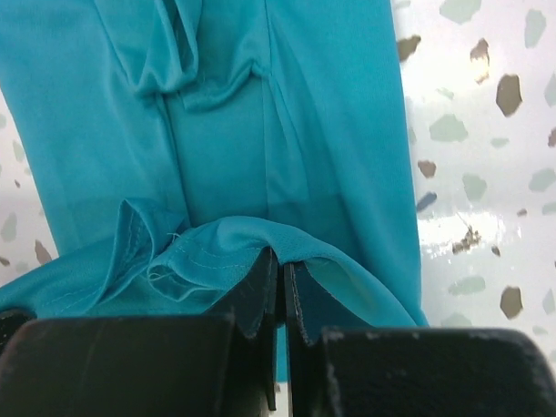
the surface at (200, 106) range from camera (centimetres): 20.8
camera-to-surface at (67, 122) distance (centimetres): 22.6
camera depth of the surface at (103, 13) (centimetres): 20.0
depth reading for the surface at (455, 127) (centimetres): 19.2
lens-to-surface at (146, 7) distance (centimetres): 19.6
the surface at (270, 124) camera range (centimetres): 20.2
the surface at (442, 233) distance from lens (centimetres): 20.6
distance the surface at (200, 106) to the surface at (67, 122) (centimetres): 8.9
